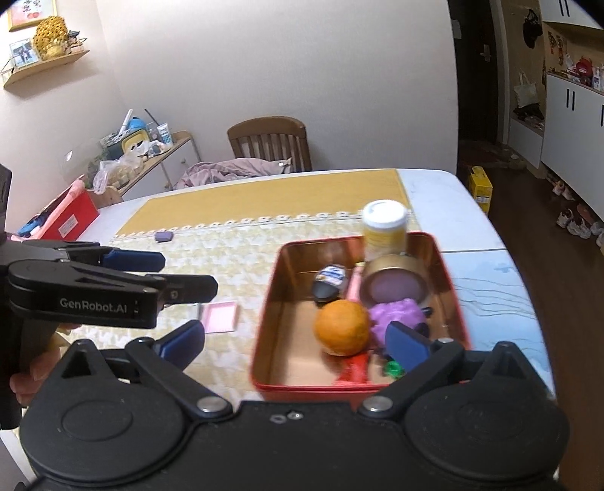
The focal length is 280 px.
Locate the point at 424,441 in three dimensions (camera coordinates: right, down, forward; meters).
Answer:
(0.025, 0.035, 0.042)

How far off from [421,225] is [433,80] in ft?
3.190

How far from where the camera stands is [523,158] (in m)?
1.889

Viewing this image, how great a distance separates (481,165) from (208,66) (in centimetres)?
221.2

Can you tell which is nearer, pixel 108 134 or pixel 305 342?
pixel 305 342

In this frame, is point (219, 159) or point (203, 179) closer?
point (203, 179)

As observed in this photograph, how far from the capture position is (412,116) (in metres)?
1.068

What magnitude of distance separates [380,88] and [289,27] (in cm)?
47.5

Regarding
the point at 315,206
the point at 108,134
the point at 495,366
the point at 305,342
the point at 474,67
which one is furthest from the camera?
the point at 474,67

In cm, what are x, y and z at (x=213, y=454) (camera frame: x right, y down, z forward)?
(-1.5, 3.6, 4.1)

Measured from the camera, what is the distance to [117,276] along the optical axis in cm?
12.4

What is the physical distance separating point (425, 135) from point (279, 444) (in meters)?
1.368

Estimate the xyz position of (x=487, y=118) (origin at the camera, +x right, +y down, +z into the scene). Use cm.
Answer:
(198.7, -144.5, 215.2)

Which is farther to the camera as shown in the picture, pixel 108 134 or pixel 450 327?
pixel 108 134

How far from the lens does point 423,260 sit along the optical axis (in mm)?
315

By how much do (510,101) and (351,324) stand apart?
122.12 inches

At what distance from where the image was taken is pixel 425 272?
9.49 inches

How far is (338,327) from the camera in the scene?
242 mm

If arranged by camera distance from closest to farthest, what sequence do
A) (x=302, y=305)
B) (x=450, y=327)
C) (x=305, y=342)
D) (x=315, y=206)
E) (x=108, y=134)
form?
(x=450, y=327) < (x=305, y=342) < (x=302, y=305) < (x=315, y=206) < (x=108, y=134)

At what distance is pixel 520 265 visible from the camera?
1156 millimetres

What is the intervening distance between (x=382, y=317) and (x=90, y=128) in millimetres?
1398

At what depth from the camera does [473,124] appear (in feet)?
7.290

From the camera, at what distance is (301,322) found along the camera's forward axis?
0.321 meters
